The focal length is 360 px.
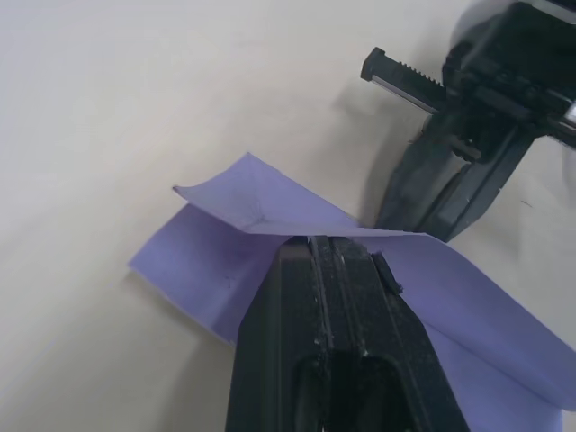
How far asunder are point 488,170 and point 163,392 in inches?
4.96

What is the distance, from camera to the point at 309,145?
0.162 m

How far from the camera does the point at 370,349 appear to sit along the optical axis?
5.6 centimetres

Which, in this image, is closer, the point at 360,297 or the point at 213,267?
the point at 360,297

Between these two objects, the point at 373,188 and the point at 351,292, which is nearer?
the point at 351,292

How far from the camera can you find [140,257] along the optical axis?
0.357 feet

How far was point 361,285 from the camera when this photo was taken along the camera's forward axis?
66mm

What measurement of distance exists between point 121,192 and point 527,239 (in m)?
0.166

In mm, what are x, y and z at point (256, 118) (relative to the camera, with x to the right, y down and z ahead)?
(-15, -46, 168)

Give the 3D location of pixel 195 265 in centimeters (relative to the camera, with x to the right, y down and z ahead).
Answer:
(-2.8, 1.5, 10.5)

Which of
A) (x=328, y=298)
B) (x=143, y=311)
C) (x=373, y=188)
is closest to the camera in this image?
(x=328, y=298)

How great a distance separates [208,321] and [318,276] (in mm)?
44

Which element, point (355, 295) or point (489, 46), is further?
point (489, 46)

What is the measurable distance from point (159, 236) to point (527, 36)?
136 mm

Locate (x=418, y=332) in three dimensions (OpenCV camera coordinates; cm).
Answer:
(2.3, 2.0, 6.1)

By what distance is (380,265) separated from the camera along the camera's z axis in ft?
0.241

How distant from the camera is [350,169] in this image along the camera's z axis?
15.7cm

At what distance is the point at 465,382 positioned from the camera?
109 millimetres

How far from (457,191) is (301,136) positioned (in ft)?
0.239

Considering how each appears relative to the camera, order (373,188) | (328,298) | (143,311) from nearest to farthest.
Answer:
1. (328,298)
2. (143,311)
3. (373,188)

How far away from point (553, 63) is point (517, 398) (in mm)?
108

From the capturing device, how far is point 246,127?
16.3 centimetres

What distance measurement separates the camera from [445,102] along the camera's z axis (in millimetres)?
147
